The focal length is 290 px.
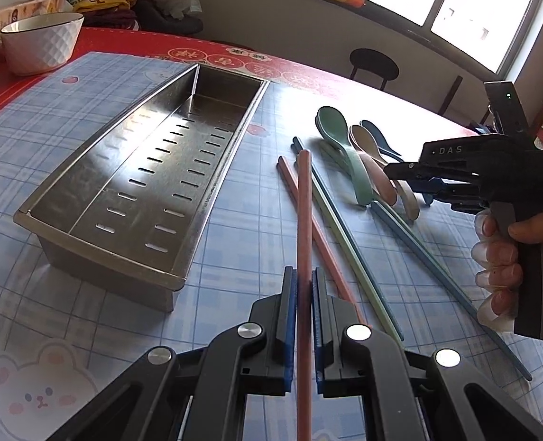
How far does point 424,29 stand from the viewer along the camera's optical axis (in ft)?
3.80

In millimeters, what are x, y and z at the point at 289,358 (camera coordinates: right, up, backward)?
(4, -39, -75)

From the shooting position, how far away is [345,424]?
11.8 cm

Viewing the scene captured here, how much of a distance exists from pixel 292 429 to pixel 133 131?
8.93 inches

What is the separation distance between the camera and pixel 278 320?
0.09m

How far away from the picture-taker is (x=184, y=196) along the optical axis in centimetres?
20.4

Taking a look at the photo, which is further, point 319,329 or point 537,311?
point 537,311

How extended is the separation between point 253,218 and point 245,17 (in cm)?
123.2

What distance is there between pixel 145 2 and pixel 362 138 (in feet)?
3.12

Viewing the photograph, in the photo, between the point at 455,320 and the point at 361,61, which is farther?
the point at 361,61

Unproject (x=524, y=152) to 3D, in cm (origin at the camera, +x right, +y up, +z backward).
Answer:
(17.6, 4.5, -14.3)

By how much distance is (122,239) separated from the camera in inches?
6.43

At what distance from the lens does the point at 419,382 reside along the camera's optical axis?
0.06 m

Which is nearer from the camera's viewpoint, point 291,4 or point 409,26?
point 291,4

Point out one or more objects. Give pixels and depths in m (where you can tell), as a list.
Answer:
- stool (373, 62): 1.136 m
- steel slotted tray (124, 188): 0.191 m
- pink chopstick (303, 211)
- white bowl (41, 41)

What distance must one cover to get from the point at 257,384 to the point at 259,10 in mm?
1363

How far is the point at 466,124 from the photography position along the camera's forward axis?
1.42 m

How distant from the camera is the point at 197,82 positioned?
1.049 ft
